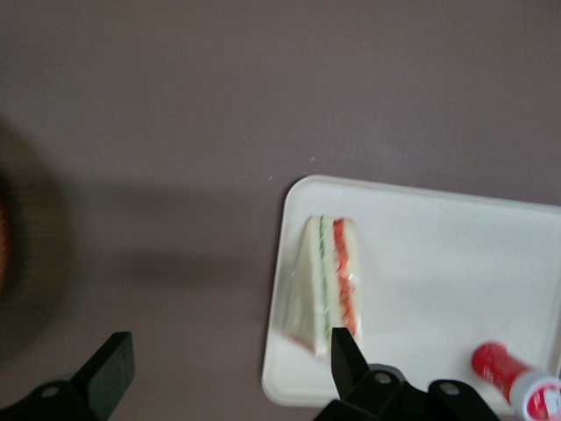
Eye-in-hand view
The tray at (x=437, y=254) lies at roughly 0.401 m from the camera.
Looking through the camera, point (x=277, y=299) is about 0.385 m away.
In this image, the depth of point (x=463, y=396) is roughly 0.103 m.
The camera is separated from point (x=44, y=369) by 0.368 m.
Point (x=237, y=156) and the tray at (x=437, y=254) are 0.259 m apart.
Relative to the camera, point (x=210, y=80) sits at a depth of 0.351 m.
